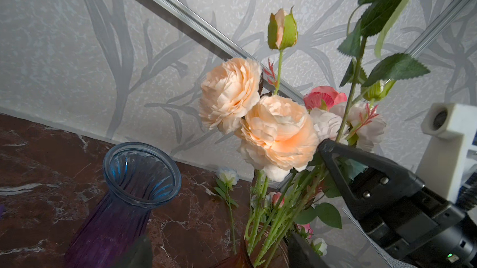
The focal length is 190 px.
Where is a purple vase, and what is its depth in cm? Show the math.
Pixel: (141, 173)
Opposite edges: (65, 264), (161, 151)
Apparent size = √((161 - 65)² + (264 - 151)²) = 148 px
Physical size ≈ 21.6 cm
Distance = focal length · physical size / apparent size = 190 · 21.6 / 148 = 27.7 cm
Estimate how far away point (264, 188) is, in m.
0.220
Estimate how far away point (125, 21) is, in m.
0.439
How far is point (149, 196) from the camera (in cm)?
29.1
